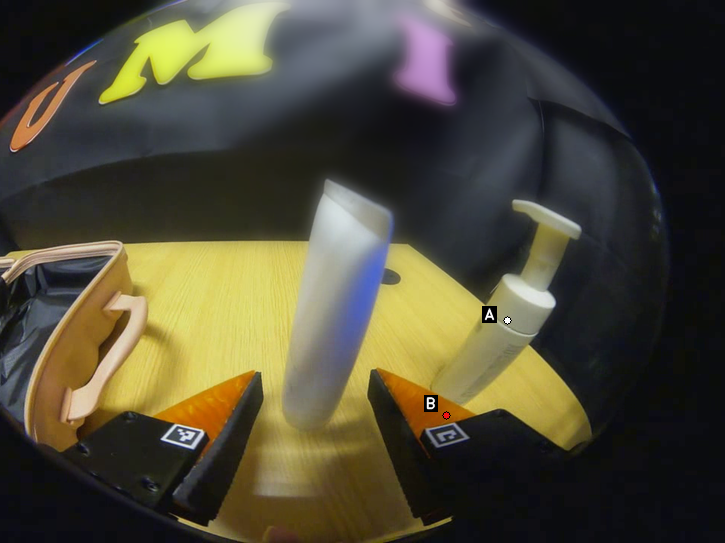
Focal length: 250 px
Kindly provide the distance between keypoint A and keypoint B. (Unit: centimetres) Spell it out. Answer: seven centimetres
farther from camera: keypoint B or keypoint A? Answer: keypoint A
